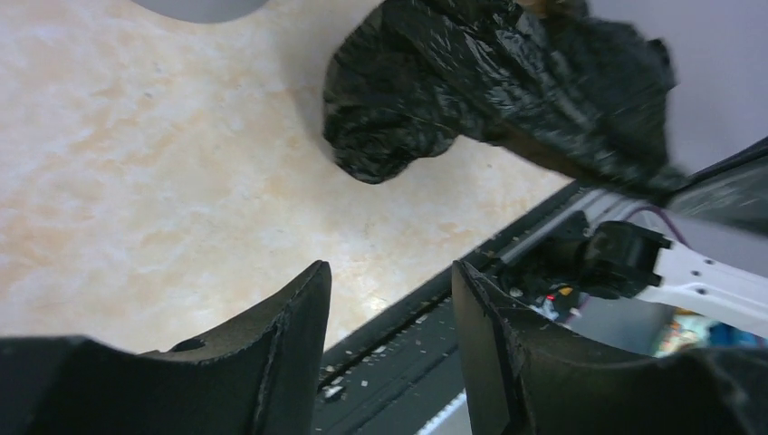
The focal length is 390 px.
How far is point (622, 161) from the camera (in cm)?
21.3
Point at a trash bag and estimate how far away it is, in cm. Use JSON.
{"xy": [545, 82], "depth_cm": 20.0}
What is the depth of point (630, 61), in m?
0.199
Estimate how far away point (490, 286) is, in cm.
11.8
